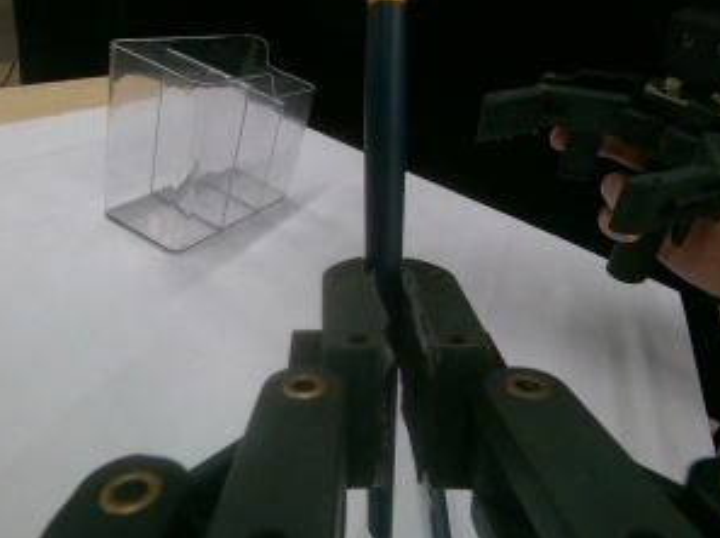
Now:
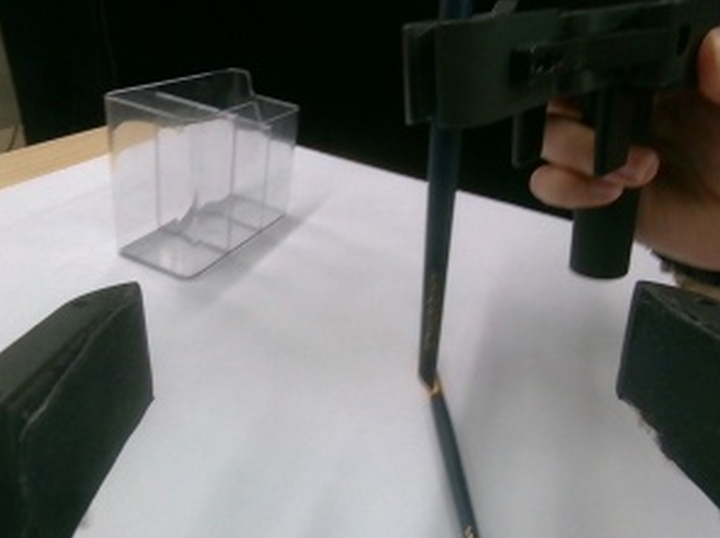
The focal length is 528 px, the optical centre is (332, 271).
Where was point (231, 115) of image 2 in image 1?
[244, 84]
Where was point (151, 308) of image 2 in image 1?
[133, 279]
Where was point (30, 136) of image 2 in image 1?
[26, 75]
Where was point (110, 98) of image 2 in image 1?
[116, 46]
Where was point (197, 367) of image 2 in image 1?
[174, 349]
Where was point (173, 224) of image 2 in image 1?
[167, 191]
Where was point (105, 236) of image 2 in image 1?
[92, 194]
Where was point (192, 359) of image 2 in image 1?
[170, 340]
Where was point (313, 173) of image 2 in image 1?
[319, 156]
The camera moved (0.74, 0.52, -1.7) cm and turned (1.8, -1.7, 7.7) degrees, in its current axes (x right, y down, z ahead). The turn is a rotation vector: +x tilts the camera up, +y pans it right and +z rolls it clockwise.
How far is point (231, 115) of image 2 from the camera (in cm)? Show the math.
Match in image 1: (244, 84)
Lens distortion: small
Without the rotation = (244, 84) rotated by (-1.8, 1.7, -7.7) degrees = (238, 115)
Shift in x = 238 - 231 = 7 px, too small to triangulate
Estimated depth: about 29.9 cm
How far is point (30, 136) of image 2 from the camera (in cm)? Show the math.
Match in image 1: (26, 75)
Lens distortion: small
Without the rotation = (26, 75) rotated by (-1.8, 1.7, -7.7) degrees = (28, 137)
Shift in x = 28 - 30 = -2 px, too small to triangulate
Estimated depth: about 121.5 cm
